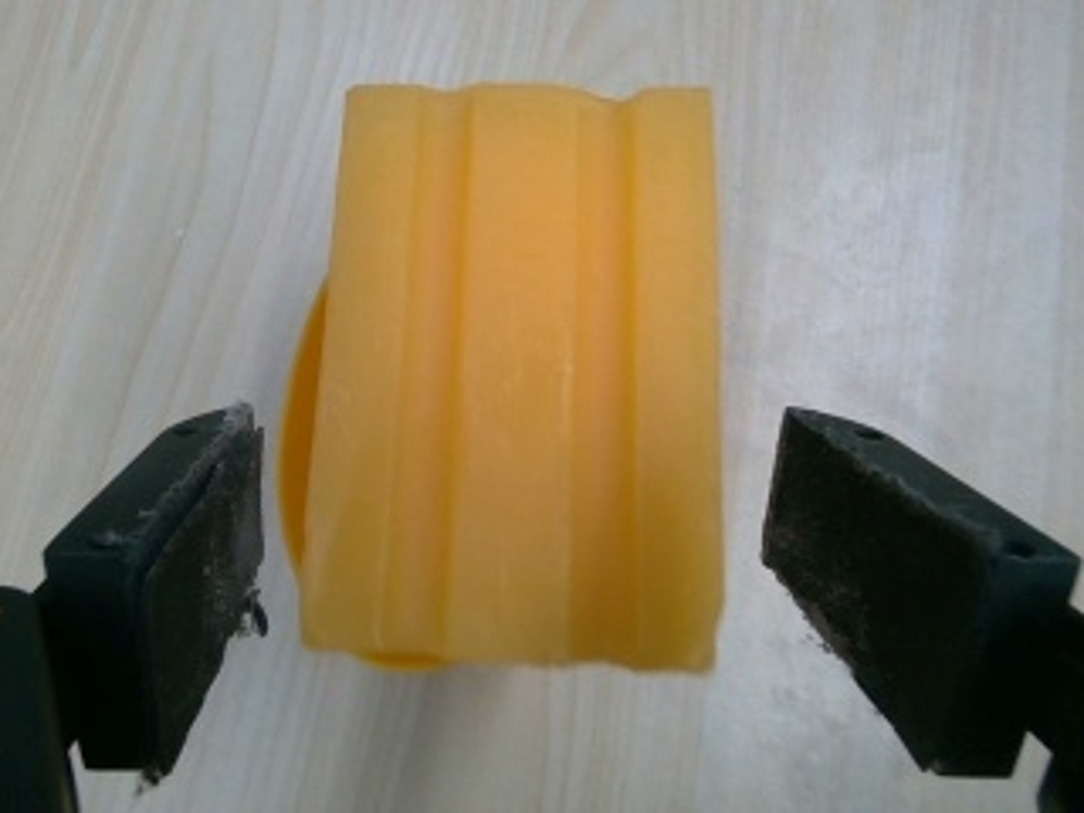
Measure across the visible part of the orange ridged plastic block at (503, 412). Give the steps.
Real size ≈ 10.4 cm
Opposite edges: (503, 86), (503, 662)
Apparent size = 662 − 86 = 576 px
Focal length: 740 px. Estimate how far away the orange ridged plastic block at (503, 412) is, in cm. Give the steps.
Distance = focal length × real size / apparent size = 740 × 10.4 / 576 = 13.4 cm
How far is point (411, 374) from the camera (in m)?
0.129
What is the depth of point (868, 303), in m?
0.214
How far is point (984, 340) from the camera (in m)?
0.209
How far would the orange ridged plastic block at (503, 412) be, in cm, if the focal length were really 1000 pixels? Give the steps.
Distance = focal length × real size / apparent size = 1000 × 10.4 / 576 = 18.1 cm
